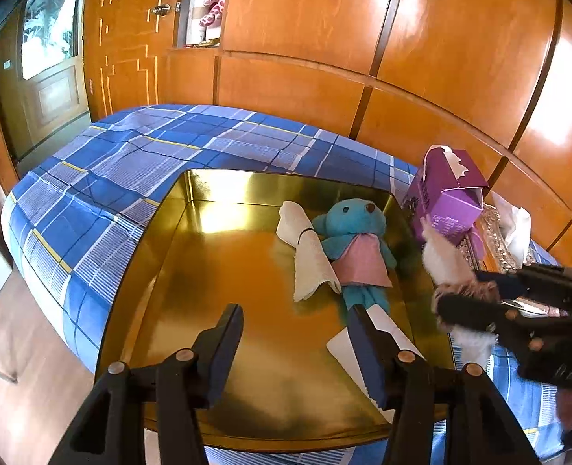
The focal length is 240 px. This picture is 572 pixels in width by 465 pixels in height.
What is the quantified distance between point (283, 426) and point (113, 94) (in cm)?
177.0

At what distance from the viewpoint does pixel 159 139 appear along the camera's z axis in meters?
0.429

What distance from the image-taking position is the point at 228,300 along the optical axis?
0.736 feet

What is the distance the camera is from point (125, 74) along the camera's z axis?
0.948 m

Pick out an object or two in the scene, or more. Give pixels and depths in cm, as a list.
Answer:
- gold tray (186,269): 24.1 cm
- blue teddy (355,238): 24.5 cm

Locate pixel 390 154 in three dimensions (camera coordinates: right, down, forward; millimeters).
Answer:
(253, -193, 532)

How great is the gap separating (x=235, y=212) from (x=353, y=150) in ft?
1.012

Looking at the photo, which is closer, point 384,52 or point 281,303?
point 281,303

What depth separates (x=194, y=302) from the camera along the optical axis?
217mm

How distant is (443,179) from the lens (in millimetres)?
211

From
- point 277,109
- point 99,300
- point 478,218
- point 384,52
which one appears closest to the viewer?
point 99,300

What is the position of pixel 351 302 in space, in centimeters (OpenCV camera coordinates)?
(6.2, 6.7, 21.8)

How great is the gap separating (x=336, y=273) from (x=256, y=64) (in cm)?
53.6

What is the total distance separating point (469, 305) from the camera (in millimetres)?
103

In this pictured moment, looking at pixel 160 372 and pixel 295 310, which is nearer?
pixel 160 372

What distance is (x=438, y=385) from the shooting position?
59 millimetres

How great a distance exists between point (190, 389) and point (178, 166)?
1.243 ft

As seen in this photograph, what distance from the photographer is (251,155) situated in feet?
1.340
